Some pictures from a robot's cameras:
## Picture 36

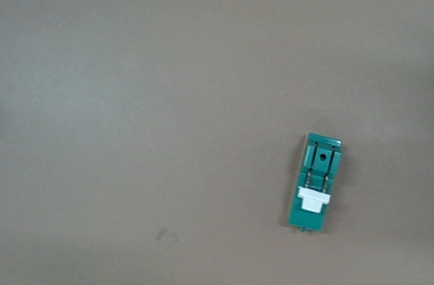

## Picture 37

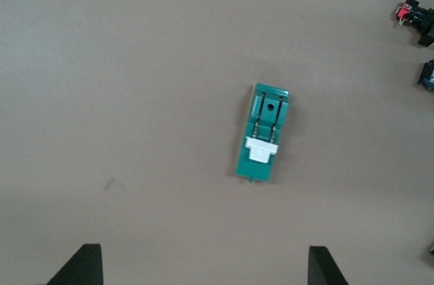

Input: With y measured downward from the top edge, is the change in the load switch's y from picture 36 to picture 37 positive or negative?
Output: negative
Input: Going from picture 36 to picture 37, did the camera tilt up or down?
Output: down
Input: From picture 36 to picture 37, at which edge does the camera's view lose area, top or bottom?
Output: top
